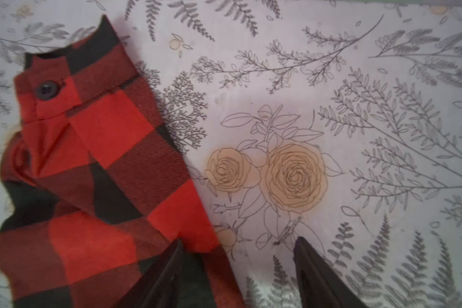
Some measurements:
Which way is the buttoned cuff at (62, 88) from the fingertips, left or right, and how far? In centimeters, please. Tell me briefly.
Answer:
Approximately 11.4 centimetres to the left.
The buttoned cuff at (62, 88): how far in front of the fingers, along the direction the hand points? In centimeters, please. Tell me briefly.
Answer:
5.8 centimetres forward.
State the up/down offset of the buttoned cuff at (62, 88) from the gripper's pointing line in the gripper's frame. In centimeters, please. Answer in a sentence.
Answer:
Jog 7.1 centimetres up.
